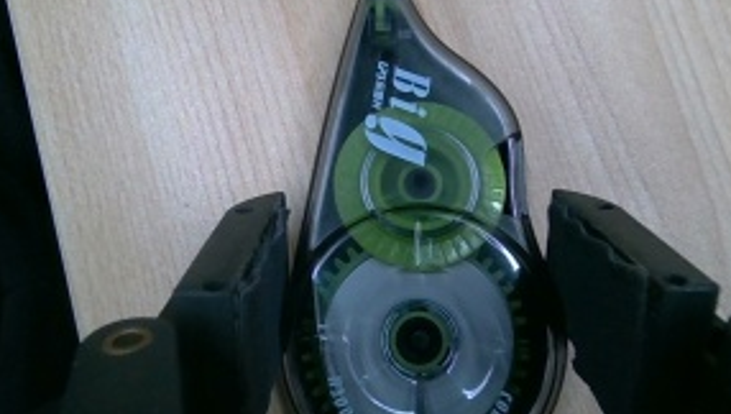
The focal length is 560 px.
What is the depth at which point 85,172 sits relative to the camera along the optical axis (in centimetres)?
11.3

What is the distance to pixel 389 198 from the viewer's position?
0.10 metres

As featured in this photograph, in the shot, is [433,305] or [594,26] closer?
[433,305]

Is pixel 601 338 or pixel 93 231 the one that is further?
pixel 93 231

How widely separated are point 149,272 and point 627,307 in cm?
8.5

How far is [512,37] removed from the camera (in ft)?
0.39

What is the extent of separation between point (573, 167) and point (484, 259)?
0.105 feet

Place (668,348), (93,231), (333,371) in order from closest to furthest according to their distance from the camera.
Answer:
1. (668,348)
2. (333,371)
3. (93,231)

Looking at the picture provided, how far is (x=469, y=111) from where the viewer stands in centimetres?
10.2

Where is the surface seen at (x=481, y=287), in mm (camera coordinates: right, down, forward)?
(20, 14, 96)

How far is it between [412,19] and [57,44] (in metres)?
0.08

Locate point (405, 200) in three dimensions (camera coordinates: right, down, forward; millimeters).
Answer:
(7, -1, 99)

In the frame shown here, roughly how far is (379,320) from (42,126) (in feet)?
0.26

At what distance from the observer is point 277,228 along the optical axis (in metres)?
0.09

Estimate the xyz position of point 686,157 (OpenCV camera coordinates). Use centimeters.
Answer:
(6.6, -1.0, 11.3)

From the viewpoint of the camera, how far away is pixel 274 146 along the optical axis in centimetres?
11.4

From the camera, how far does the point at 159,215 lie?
11.1 centimetres

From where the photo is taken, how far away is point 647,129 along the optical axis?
114mm

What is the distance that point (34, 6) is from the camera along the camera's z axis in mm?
119

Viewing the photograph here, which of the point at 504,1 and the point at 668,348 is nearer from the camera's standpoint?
the point at 668,348

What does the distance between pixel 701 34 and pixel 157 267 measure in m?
0.12

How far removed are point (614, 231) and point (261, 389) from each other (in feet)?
0.17

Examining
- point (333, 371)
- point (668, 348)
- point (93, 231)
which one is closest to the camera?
point (668, 348)
